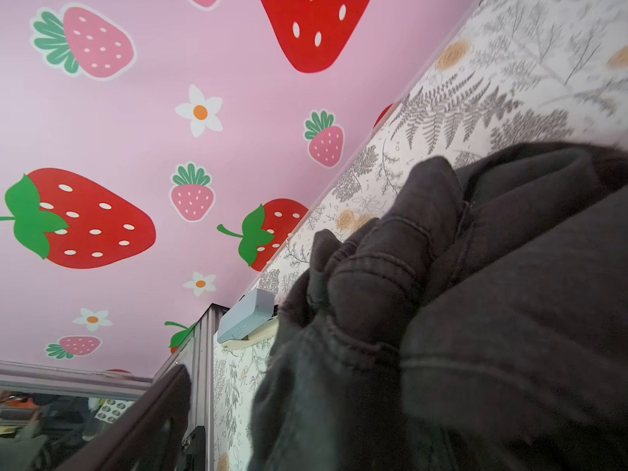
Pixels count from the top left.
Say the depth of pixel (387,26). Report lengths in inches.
About 15.0 inches
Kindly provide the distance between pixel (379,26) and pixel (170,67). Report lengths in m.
About 0.295 meters
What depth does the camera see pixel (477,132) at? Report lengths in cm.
About 27.2 centimeters
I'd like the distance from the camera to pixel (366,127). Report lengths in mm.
About 458 millimeters
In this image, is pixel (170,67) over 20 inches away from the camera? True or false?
False
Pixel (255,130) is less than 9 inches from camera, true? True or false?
False
